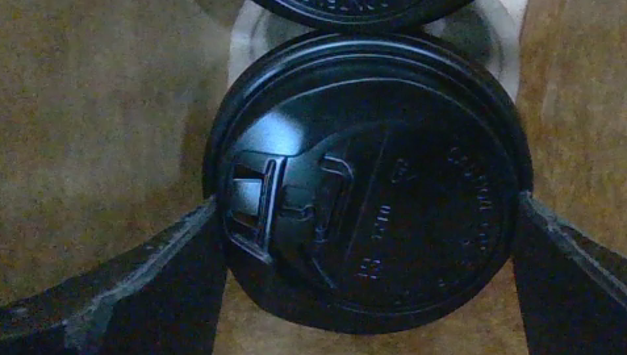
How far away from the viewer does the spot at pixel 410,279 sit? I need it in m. approximately 0.150 m
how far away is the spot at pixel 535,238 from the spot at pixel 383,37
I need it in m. approximately 0.058 m
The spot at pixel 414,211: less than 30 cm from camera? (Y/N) Y
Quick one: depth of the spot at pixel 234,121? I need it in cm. approximately 13.7 cm
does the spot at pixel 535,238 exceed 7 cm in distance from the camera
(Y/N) Y
